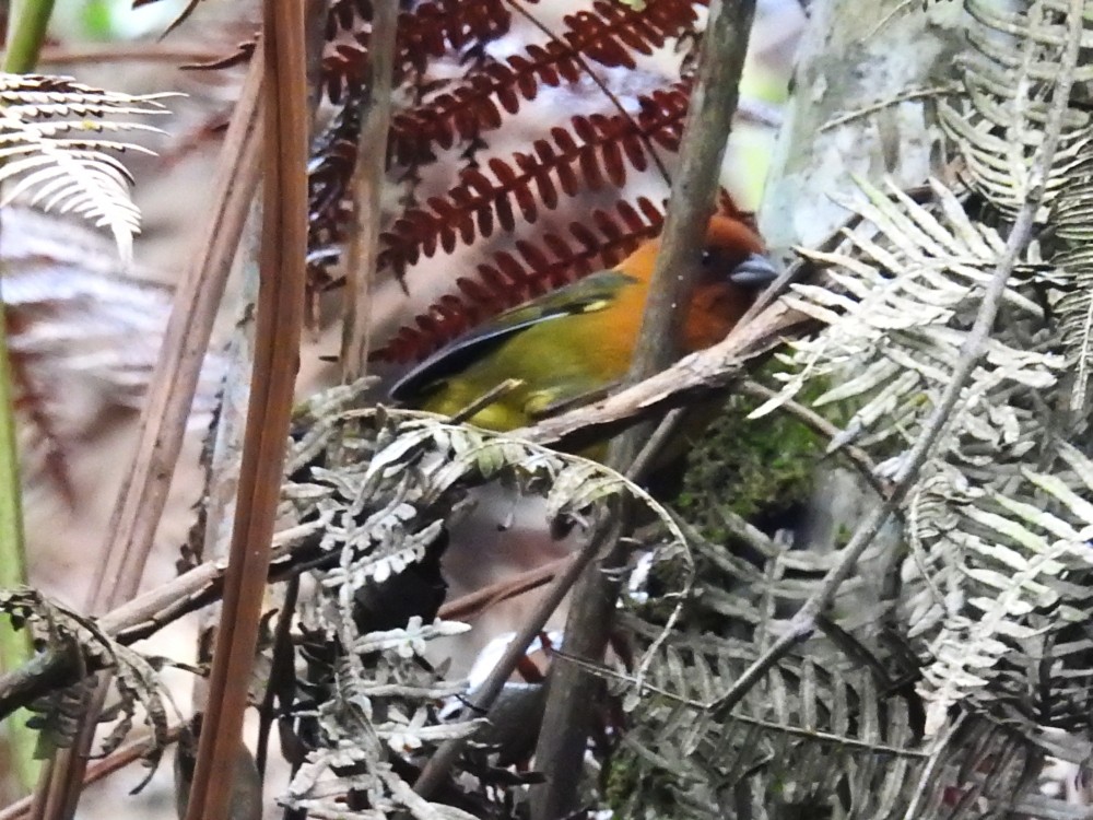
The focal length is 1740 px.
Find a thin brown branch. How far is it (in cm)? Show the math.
Pixel: (514, 657)
Edges: (418, 793), (616, 524)
Apparent size = √((616 - 418)² + (793 - 524)²) = 334 px
Real size ≈ 10.5 cm
Depth = focal length · real size / apparent size = 1740 · 10.5 / 334 = 54.7 cm
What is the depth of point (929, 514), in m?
0.463
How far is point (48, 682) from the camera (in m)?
0.474
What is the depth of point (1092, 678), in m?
0.477
